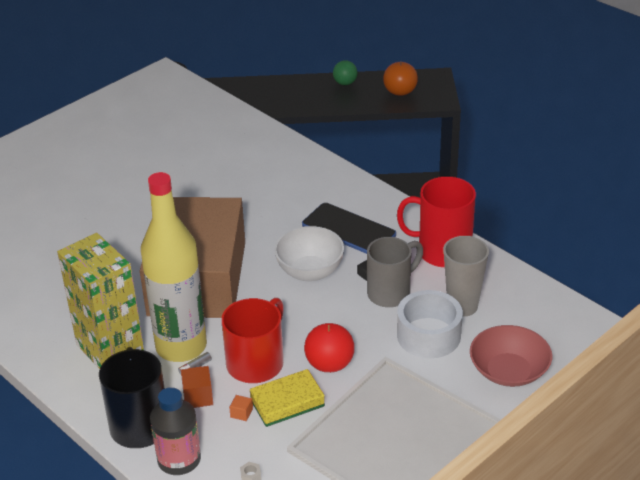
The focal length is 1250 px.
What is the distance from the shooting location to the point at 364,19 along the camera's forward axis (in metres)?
4.437

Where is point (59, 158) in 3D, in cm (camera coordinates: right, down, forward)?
(-45.8, -14.3, 220.7)

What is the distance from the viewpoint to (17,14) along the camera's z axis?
4.527 meters

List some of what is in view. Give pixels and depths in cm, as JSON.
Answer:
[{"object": "bottle", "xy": [172, 278], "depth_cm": 170.8}]

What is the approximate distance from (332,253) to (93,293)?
0.429 m

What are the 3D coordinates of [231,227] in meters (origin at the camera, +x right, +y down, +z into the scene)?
(-0.134, -0.019, 1.898)

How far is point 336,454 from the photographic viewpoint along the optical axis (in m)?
1.664

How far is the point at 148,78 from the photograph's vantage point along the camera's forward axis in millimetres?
2403

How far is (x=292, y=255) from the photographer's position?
6.463 ft

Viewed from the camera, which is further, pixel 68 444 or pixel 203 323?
pixel 68 444

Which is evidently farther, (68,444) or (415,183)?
(415,183)

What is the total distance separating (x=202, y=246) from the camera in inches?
73.43

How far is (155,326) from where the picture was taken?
178.1cm

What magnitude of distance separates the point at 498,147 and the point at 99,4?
5.401 feet

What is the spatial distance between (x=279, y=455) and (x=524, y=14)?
3.073 metres

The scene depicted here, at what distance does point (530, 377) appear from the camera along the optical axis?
1.759m

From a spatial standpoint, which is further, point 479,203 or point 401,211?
point 479,203

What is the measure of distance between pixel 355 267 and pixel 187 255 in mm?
352
